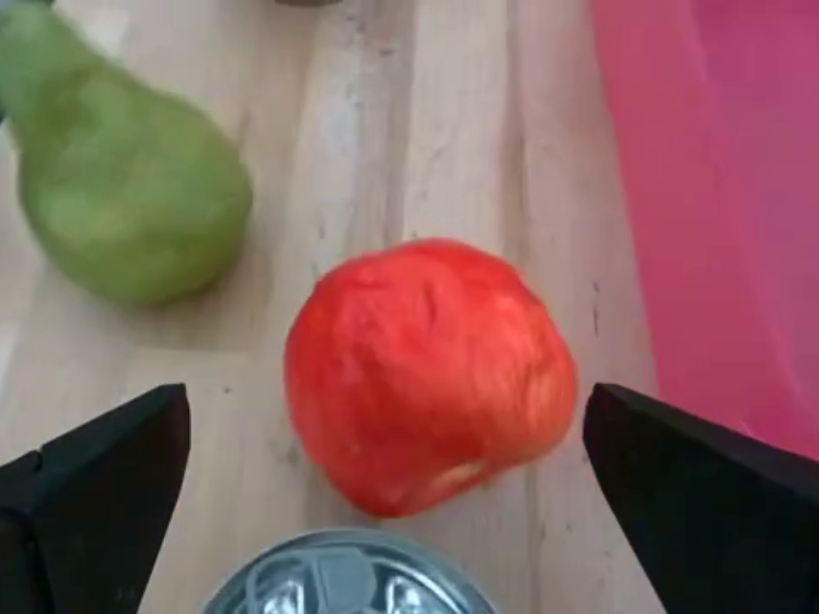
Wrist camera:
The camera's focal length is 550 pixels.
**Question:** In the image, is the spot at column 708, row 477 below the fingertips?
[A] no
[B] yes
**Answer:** B

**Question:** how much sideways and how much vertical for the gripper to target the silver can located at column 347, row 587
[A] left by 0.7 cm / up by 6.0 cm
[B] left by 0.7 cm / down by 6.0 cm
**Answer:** B

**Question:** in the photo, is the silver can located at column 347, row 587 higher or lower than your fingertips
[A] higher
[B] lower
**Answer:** B

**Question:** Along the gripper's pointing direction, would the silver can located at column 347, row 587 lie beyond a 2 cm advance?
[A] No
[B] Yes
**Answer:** A

